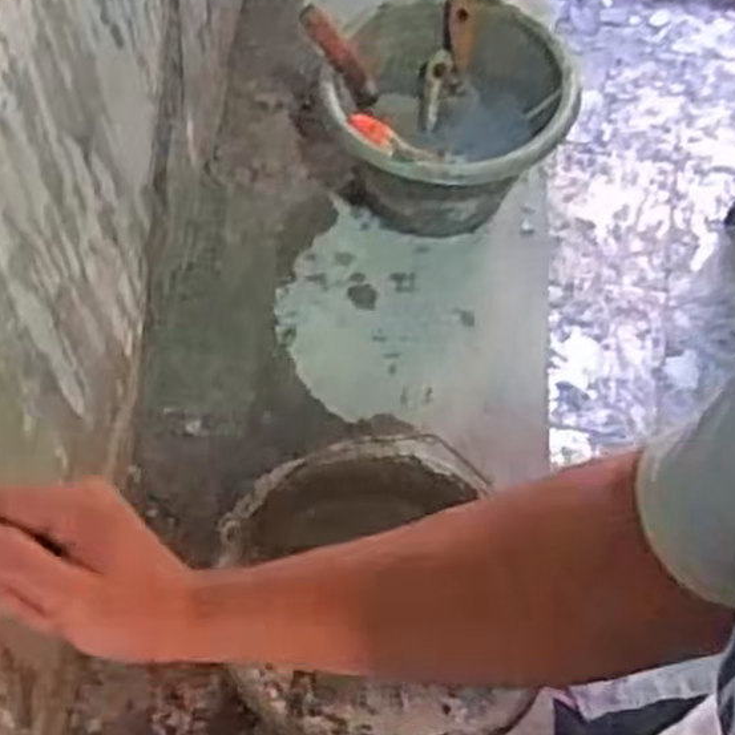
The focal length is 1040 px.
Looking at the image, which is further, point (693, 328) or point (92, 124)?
point (693, 328)

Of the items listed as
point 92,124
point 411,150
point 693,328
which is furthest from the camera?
point 693,328

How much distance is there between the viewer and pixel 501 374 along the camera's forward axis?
1.092 metres

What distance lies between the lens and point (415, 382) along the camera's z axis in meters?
1.086

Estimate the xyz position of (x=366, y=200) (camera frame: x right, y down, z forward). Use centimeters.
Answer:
(-0.5, -19.0, 121.2)

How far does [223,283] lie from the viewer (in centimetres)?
115.1

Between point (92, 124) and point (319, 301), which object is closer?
point (92, 124)

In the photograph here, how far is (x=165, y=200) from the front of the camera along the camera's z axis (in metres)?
1.047

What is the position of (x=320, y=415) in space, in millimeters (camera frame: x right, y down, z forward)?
(-49, 49, 1053)

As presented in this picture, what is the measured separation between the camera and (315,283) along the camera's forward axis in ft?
3.744

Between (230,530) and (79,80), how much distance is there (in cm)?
37.1

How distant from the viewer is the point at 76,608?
19.09 inches

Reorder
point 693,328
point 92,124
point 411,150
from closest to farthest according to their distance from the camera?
point 92,124, point 411,150, point 693,328

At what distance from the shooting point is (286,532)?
34.45 inches

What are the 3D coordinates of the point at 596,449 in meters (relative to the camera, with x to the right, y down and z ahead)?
(0.355, 0.133, 1.709)

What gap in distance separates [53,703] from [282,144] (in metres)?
0.692

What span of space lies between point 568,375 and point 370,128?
805 mm

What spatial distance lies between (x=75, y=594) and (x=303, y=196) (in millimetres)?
780

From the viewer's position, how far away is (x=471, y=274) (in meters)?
1.158

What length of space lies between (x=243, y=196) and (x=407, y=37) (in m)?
0.241

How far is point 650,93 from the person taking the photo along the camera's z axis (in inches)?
81.80

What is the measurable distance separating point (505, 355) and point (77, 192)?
49.0 centimetres
